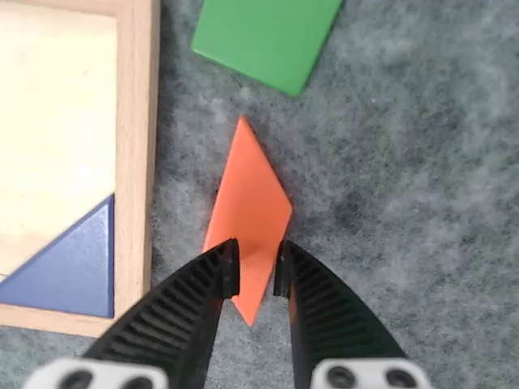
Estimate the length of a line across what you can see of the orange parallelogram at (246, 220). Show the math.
Physical span ≈ 2.6 cm
Opposite edges: (212, 211), (285, 232)
Span in the image = √((285 − 212)² + (232 − 211)²) = 76 px
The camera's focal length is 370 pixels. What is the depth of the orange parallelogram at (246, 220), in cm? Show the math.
Distance = focal length × physical span ÷ span in the image = 370 × 2.6 ÷ 76 = 12.7 cm
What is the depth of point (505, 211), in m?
0.132
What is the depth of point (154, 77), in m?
0.117
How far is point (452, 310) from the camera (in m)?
0.146
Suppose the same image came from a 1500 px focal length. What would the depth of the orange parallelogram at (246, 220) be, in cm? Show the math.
Distance = focal length × physical span ÷ span in the image = 1500 × 2.6 ÷ 76 = 51.3 cm
